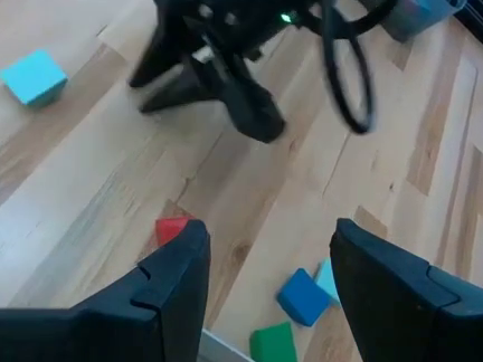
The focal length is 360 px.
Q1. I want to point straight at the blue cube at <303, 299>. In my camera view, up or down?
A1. down

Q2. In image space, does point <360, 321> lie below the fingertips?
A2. yes

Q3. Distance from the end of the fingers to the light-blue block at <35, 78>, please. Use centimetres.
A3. 23.8 centimetres

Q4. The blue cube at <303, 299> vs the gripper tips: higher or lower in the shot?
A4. lower

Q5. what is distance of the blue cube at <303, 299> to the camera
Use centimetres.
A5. 30.1 centimetres

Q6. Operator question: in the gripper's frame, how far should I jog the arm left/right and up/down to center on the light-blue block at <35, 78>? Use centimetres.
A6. left: 15.8 centimetres, up: 3.3 centimetres

